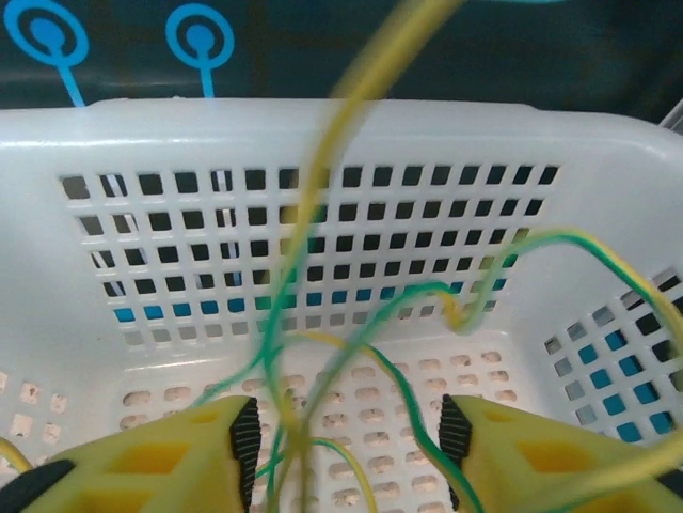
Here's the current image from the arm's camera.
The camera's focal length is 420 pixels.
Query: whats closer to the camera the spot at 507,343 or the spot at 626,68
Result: spot at 626,68
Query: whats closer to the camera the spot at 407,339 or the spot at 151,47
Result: spot at 151,47
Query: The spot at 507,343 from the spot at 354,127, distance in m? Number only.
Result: 0.131
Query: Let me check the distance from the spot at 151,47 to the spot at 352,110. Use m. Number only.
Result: 0.058
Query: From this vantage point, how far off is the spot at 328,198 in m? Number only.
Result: 0.139
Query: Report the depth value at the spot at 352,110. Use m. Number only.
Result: 0.126
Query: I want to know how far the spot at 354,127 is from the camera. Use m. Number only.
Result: 0.126
